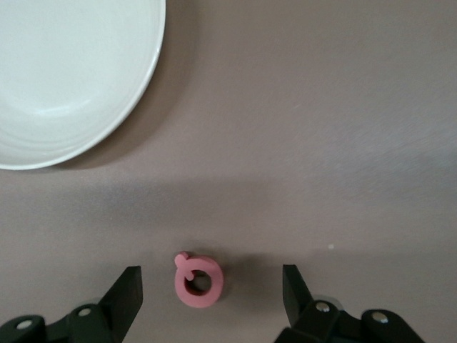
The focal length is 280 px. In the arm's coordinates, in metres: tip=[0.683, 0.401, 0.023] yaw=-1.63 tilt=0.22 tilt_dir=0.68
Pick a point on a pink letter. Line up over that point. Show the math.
Pink letter: pixel (198, 279)
Where the gripper would land: (217, 264)
Offset right in the picture: about -0.014 m
Offset up in the picture: about -0.013 m
Picture right, in the arm's axes = (cos(yaw), sin(yaw)) = (cos(-1.63), sin(-1.63)) = (-0.059, -0.998)
Picture up, in the arm's axes = (-sin(yaw), cos(yaw)) = (0.998, -0.059)
Move = offset right * picture right + offset up * picture up = -0.014 * (-0.059, -0.998) + (-0.013) * (0.998, -0.059) = (-0.012, 0.015) m
Goal = tip + move = (0.683, 0.401) + (-0.012, 0.015) = (0.671, 0.416) m
Length of the move = sqrt((-0.012)^2 + 0.015^2) = 0.019 m
Lined up to begin with (within 0.02 m)? 0.019 < 0.02, so yes
